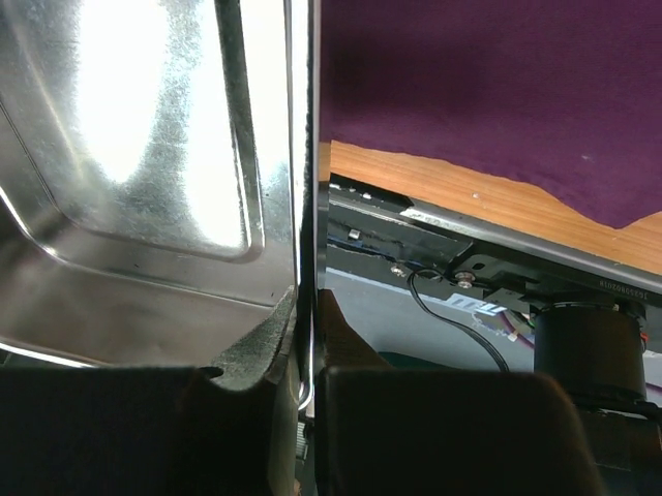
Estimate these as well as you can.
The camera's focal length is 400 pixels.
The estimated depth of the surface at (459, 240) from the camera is 26 cm.
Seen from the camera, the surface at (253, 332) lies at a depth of 10 cm.
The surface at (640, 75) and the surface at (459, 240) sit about 14 cm from each other.
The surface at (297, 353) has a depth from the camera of 10 cm.
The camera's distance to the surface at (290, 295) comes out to 14 cm.
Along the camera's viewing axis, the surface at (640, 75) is 13 cm out.
